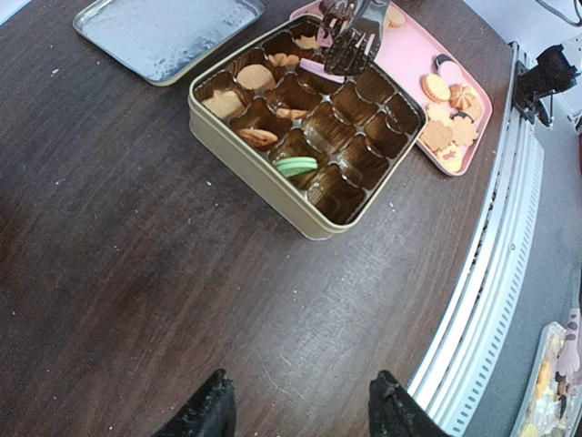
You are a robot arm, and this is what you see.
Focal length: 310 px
Point [478, 411] — depth in centimeters? Round it.
about 31 cm
Find the distance between point [368, 177] and the camera. Give it in centimeters. Round it.
about 28 cm
Compute the norm of the vector from point [224, 116] to point [441, 371]. Give it in centimeters. Round it.
about 36 cm
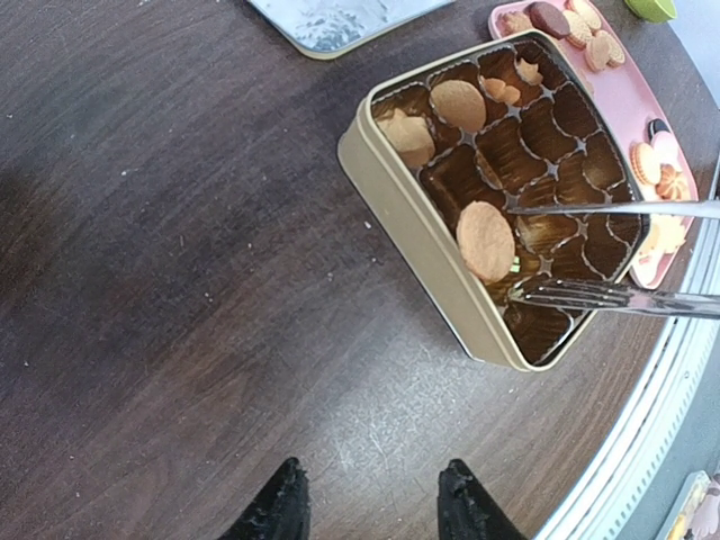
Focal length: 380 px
Point [478, 141] — depth in centimeters? Round it.
about 22 cm
Find the distance between point [322, 327] and the camera. Give it in centimeters. Round it.
about 22 cm
Compute the norm of the vector from point [414, 279] to point [478, 141]. Give it in centimeters. Round it.
about 10 cm
